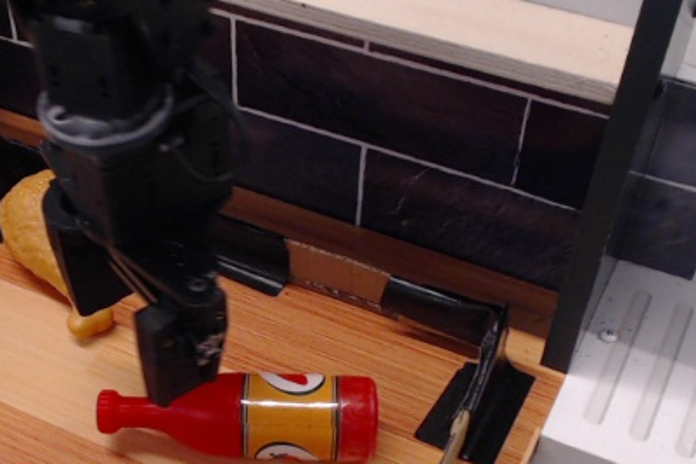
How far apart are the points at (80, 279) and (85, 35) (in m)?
0.13
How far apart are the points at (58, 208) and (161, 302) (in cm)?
6.2
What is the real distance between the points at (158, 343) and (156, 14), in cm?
10.5
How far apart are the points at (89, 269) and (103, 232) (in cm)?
5.6
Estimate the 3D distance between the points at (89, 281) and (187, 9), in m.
0.13
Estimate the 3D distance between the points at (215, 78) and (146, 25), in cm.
5.0
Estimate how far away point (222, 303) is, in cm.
34.2
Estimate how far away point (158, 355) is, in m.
0.34
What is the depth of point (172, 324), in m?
0.33
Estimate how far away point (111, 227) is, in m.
0.33
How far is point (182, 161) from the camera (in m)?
0.33
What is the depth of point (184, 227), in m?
0.34
